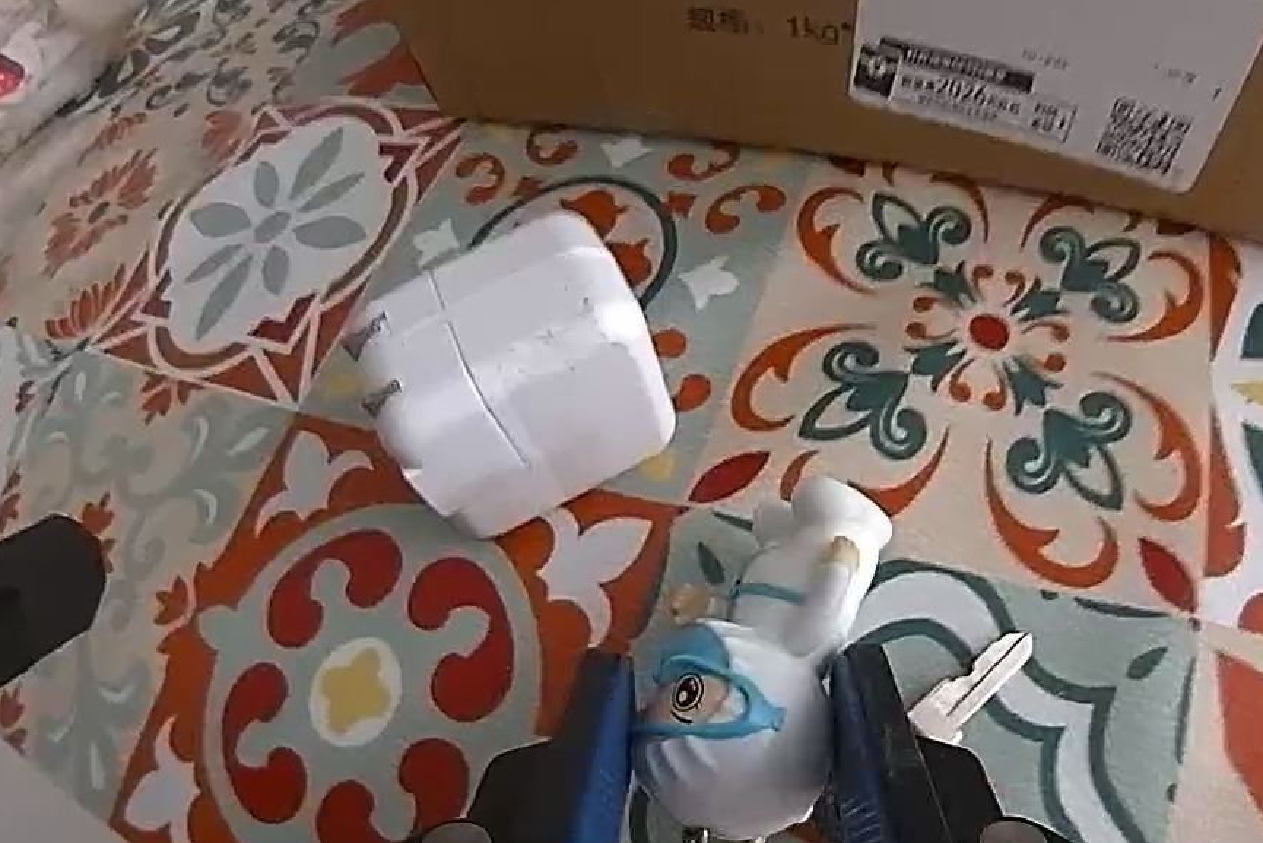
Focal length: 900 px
If the key at (x=955, y=700) were in the middle of the frame, which direction, left or right, would the camera turn to put the white charger block at (x=510, y=370) there instead?
left
If detections are sorted by top-left-origin y in ascending order, which comes first, the key at (x=955, y=700) or the white charger block at (x=510, y=370)?
the white charger block
Which way would you flick the white charger block at (x=510, y=370), right or left from the camera's view, to widen its gap to the key at (x=955, y=700)?
left
